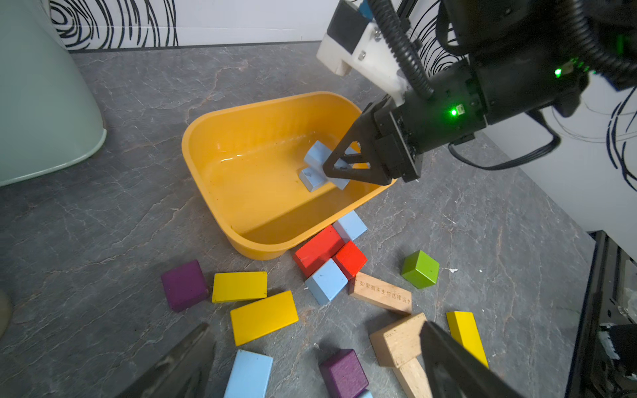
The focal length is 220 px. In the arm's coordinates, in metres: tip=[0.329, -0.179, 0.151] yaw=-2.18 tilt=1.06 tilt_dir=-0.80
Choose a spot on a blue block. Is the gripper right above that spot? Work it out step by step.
Blue block: pixel (248, 380)
Spot straight below the gripper: (268, 339)
Gap right in the image ≈ -0.016 m
Gap up in the image ≈ -0.027 m
Image right, in the arm's axes = (cos(yaw), sin(yaw)) = (cos(-2.18), sin(-2.18)) = (-0.572, -0.820)
Image up, in the arm's axes = (-sin(yaw), cos(yaw)) = (0.820, -0.572)
Move = gap right × image right + gap up × image up = -0.016 × (-0.572, -0.820) + (-0.027) × (0.820, -0.572) = (-0.013, 0.029) m
Target = tip + move = (0.329, -0.179) + (-0.013, 0.029) = (0.316, -0.150) m
Length of the move = √((-0.013)² + 0.029²) = 0.032 m
Lined up (within 0.02 m)? 0.032 ≥ 0.02, so no
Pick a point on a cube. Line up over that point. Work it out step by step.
Cube: pixel (421, 268)
Spot straight below the gripper: (268, 339)
Gap right in the image ≈ 0.176 m
Gap up in the image ≈ 0.070 m
Image right, in the arm's axes = (cos(yaw), sin(yaw)) = (cos(-2.18), sin(-2.18)) = (-0.572, -0.820)
Image up, in the arm's axes = (-sin(yaw), cos(yaw)) = (0.820, -0.572)
Move = gap right × image right + gap up × image up = 0.176 × (-0.572, -0.820) + 0.070 × (0.820, -0.572) = (-0.043, -0.184) m
Target = tip + move = (0.329, -0.179) + (-0.043, -0.184) = (0.286, -0.363) m
Length of the move = √((-0.043)² + (-0.184)²) = 0.189 m
Lined up before moving (within 0.02 m)? 0.189 ≥ 0.02, so no
